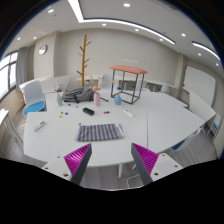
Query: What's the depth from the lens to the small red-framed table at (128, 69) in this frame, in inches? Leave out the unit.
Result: 35.6
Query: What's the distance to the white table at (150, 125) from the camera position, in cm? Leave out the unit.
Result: 79.6
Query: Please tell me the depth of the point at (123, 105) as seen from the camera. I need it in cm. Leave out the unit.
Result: 110.3
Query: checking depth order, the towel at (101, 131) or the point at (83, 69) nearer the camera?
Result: towel at (101, 131)
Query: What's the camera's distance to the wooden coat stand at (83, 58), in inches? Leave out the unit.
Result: 51.0
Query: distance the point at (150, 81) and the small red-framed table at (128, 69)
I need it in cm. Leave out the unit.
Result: 244.3
